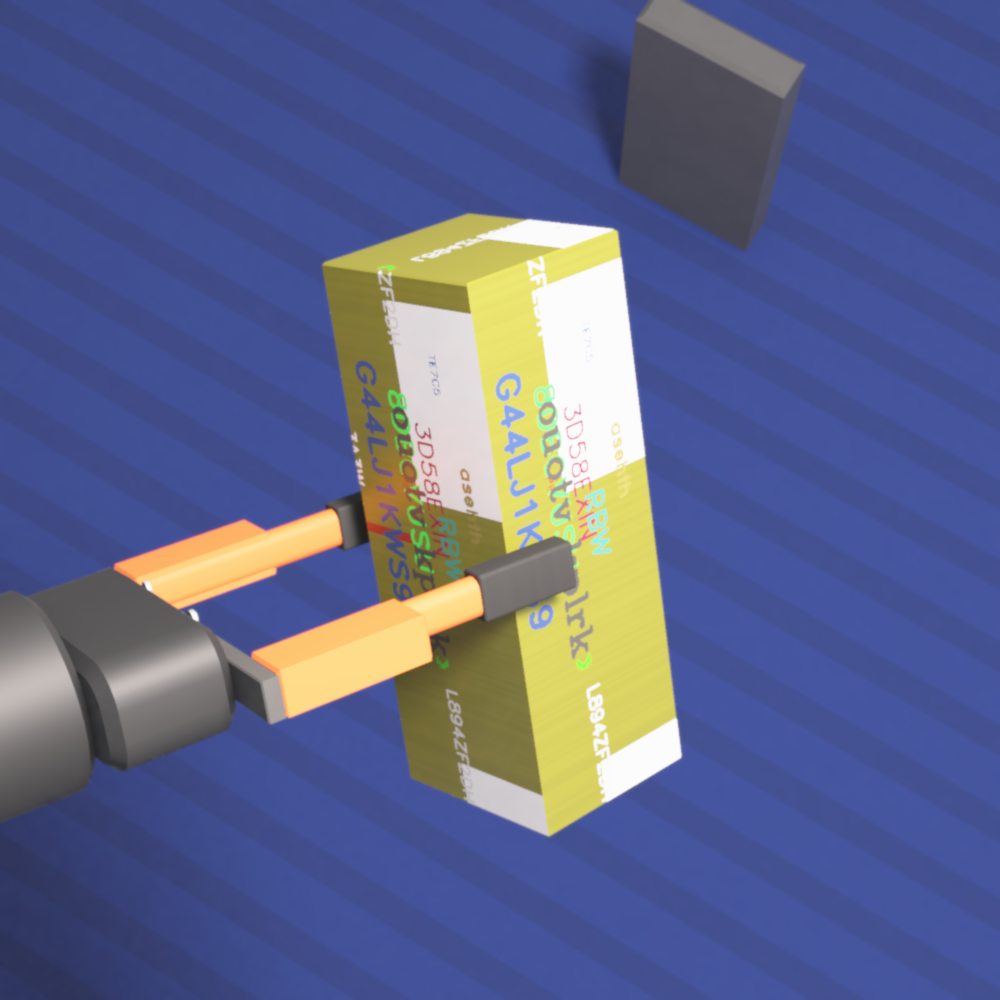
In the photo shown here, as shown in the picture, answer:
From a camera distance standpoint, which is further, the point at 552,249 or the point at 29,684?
the point at 552,249

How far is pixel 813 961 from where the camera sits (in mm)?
1554

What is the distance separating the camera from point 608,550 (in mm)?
681

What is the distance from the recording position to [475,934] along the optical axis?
5.126 feet

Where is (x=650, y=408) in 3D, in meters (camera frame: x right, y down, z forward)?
(0.123, -0.075, 1.693)

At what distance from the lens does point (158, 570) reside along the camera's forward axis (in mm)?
678

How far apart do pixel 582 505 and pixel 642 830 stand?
954 millimetres

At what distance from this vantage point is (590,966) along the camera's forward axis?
1554 millimetres

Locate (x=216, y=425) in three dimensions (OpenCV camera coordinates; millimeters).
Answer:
(-232, -61, 1692)

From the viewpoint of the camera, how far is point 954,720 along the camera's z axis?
5.284 feet

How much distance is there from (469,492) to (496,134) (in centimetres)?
116.1

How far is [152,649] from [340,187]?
47.41 inches

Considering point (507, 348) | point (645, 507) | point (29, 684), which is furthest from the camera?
point (645, 507)

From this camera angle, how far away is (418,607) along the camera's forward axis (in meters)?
0.626

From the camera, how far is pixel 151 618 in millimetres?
613

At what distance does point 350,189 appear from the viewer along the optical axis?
69.18 inches

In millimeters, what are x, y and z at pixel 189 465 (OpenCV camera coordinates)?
(-253, -28, 1681)

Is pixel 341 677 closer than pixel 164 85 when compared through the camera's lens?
Yes

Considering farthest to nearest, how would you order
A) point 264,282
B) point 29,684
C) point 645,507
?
point 264,282 → point 645,507 → point 29,684

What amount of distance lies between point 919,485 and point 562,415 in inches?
41.90

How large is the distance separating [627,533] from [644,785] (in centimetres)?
93.7

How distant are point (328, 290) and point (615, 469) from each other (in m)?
0.111

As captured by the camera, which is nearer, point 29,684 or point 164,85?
point 29,684
